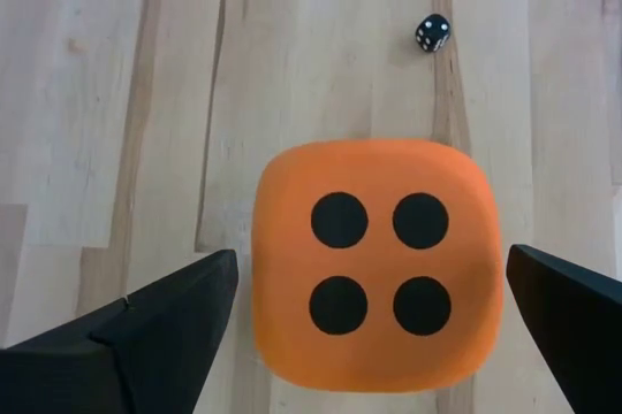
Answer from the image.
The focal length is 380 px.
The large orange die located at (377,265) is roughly 0.076 metres across.
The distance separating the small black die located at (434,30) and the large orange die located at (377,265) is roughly 0.143 metres.
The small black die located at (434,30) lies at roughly 0.196 metres from the camera.
